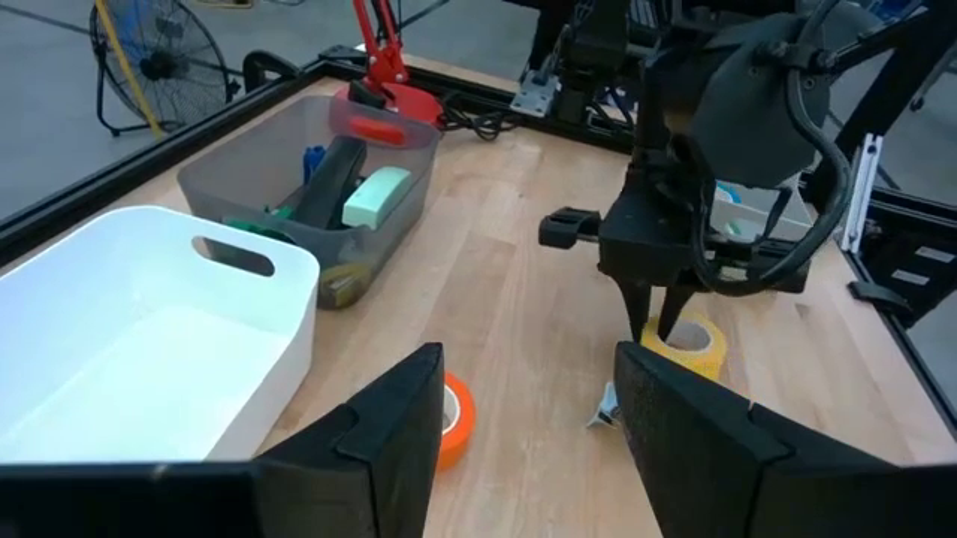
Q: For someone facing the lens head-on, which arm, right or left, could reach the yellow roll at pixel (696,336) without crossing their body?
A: left
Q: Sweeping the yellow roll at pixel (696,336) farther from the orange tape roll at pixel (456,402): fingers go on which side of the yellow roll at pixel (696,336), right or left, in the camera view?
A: left
